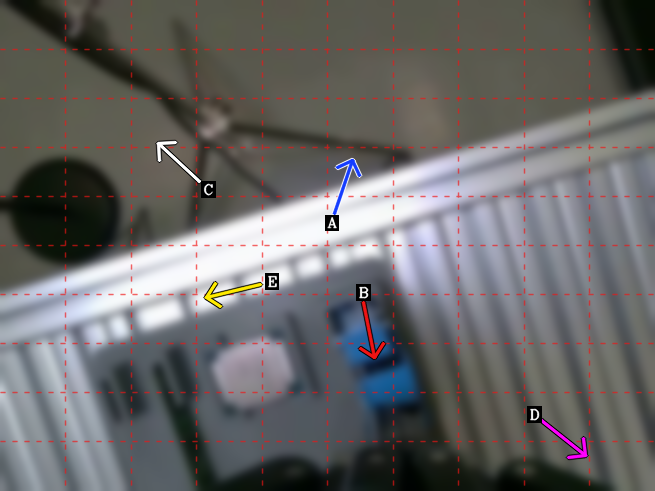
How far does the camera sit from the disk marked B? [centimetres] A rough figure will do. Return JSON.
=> {"result_cm": 19}
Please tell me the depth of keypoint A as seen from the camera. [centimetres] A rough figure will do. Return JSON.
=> {"result_cm": 118}
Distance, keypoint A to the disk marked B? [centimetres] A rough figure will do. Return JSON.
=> {"result_cm": 101}
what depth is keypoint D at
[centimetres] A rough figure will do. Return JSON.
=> {"result_cm": 33}
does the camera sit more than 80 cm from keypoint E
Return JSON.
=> {"result": false}
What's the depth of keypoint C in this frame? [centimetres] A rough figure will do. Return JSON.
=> {"result_cm": 121}
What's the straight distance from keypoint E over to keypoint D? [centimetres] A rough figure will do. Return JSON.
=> {"result_cm": 28}
